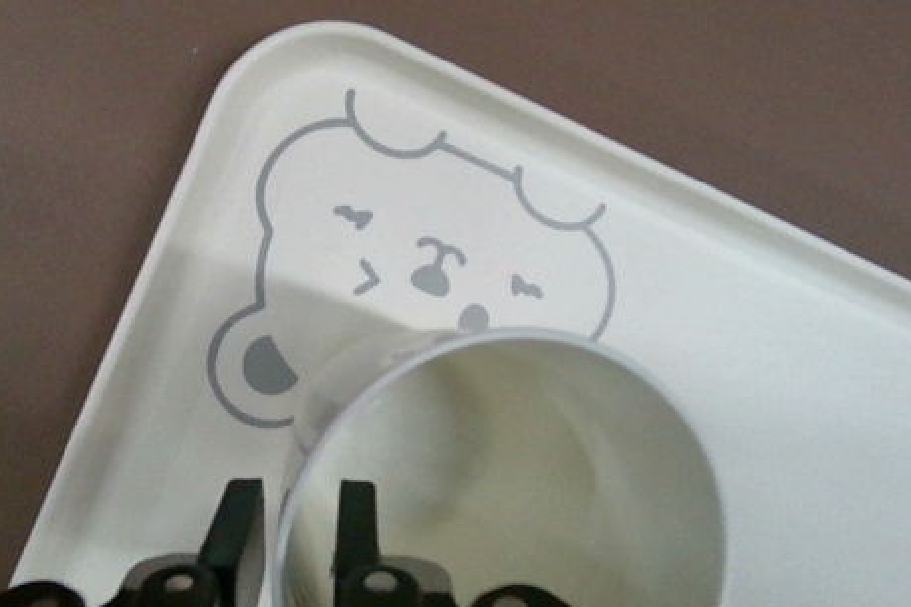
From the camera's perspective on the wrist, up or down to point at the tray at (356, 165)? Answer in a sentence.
In the camera picture, the jaws need to travel toward the tray by going up.

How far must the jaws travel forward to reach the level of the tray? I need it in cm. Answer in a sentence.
The forward distance from the fingertips along the gripper's axis to the tray is 4.6 centimeters.

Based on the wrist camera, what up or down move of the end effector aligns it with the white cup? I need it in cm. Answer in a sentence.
In the end effector frame, the vertical misalignment between the approach axis and the white cup is 1.1 centimeters up.

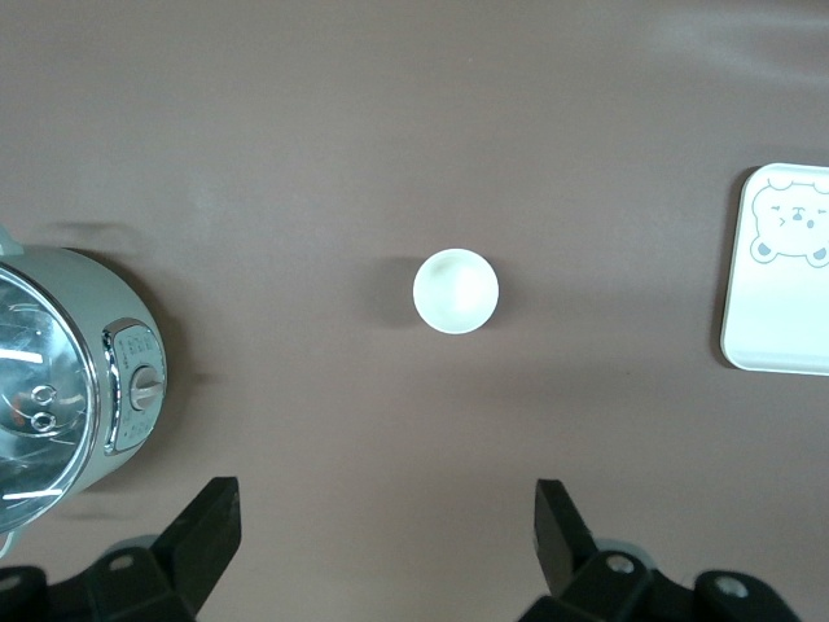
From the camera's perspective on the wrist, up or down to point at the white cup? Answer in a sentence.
In the camera picture, the jaws need to travel toward the white cup by going up.

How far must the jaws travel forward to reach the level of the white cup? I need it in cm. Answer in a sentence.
The forward distance from the fingertips along the gripper's axis to the white cup is 31.5 centimeters.

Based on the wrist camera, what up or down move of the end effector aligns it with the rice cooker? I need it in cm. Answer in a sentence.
In the end effector frame, the vertical misalignment between the approach axis and the rice cooker is 1.4 centimeters up.

